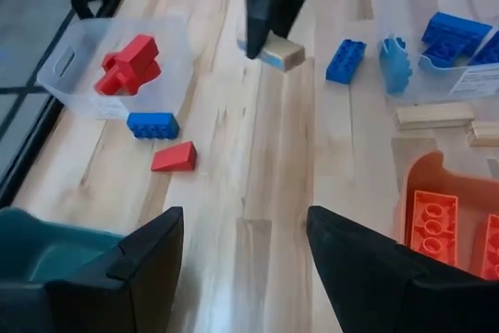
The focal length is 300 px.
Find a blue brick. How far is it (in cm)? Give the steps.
Pixel: (348, 55)
Edge pixels: (334, 55), (357, 66)
Size in the image = sqrt((357 - 334)^2 + (66 - 55)^2) = 25 px
True size ≈ 3.3 cm
Distance from the camera = focal length * true size / size in the image = 300 * 3.3 / 25 = 39.6 cm
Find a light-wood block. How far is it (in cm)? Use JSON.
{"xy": [434, 116], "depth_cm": 33.9}
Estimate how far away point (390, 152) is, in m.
0.343
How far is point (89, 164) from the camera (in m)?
0.425
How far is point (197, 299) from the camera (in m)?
0.303
